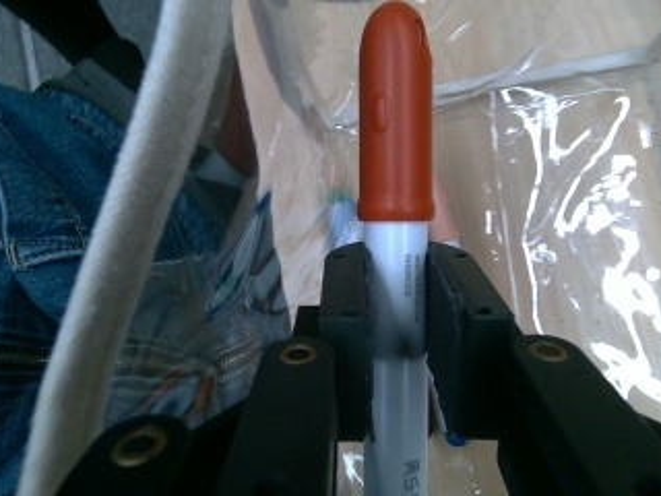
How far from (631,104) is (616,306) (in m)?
0.116

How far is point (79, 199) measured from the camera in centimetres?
24.3

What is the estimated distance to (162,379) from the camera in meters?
0.232

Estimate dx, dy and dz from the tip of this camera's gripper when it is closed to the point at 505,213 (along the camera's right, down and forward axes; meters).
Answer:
(0.084, -0.026, 0.139)

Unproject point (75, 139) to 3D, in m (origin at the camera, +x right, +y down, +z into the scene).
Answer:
(-0.151, -0.065, 0.275)

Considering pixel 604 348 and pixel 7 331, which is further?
pixel 604 348

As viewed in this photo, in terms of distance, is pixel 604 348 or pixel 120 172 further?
pixel 604 348

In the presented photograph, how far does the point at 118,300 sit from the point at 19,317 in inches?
7.39

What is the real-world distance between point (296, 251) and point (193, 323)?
8.3 cm

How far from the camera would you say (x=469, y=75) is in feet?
0.840

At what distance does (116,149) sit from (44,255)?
139 millimetres

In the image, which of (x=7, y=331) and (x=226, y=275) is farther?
(x=226, y=275)

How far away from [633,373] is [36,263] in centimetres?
30.9

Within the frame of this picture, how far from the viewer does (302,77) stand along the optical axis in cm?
26.8

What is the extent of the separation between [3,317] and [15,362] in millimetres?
21

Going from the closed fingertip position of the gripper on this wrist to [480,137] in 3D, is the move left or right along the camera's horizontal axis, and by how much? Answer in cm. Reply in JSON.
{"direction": "right", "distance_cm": 7.1}

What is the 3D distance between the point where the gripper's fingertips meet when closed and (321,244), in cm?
15.0

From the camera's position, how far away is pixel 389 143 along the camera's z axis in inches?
3.52

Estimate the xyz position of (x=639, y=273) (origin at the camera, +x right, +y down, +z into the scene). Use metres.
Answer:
(0.173, 0.015, 0.241)

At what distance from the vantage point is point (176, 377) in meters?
0.246

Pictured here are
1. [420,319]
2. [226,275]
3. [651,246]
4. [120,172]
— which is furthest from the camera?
[226,275]

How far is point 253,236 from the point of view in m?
0.314

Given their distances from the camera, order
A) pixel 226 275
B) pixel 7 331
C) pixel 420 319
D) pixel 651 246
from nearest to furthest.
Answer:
1. pixel 420 319
2. pixel 7 331
3. pixel 651 246
4. pixel 226 275

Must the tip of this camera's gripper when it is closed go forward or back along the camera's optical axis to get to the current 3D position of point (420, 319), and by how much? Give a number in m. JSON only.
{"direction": "back", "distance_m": 0.020}

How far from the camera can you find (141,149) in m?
0.057

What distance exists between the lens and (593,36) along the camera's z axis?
0.819 ft

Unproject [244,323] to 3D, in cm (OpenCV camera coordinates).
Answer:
(-5.6, 5.0, 30.2)
